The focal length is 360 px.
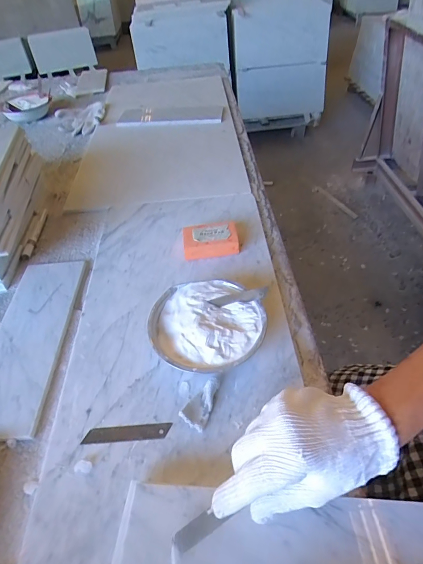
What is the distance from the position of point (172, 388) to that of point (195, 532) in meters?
0.17

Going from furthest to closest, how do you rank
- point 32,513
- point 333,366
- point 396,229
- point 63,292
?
point 396,229 → point 333,366 → point 63,292 → point 32,513

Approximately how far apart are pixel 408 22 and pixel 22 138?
147.6 centimetres

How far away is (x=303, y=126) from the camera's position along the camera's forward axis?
8.503 feet

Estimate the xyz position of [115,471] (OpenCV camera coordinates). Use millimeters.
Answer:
(-102, 201, 378)

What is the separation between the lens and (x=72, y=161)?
91.2 centimetres

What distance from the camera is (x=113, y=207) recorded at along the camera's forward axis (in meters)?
0.74

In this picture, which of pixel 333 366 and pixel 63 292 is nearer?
pixel 63 292

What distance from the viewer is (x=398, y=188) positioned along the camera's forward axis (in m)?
1.86

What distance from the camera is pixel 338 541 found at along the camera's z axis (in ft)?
0.99

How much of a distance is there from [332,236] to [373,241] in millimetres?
207

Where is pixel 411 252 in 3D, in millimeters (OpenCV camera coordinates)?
(969, -142, 1723)

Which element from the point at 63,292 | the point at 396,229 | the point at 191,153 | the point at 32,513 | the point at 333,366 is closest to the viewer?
the point at 32,513

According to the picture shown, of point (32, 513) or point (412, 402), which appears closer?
point (412, 402)

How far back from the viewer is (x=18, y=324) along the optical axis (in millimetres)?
530

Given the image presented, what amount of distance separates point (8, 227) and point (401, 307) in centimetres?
148.2

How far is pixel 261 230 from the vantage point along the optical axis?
65.6cm

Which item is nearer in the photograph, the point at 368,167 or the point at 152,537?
the point at 152,537

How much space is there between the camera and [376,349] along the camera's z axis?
1396 mm

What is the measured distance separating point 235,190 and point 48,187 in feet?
1.42

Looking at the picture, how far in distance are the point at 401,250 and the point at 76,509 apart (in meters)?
1.80

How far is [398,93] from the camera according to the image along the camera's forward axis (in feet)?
5.63

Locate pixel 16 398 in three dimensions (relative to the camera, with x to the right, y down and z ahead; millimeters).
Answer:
(-244, 146, 445)
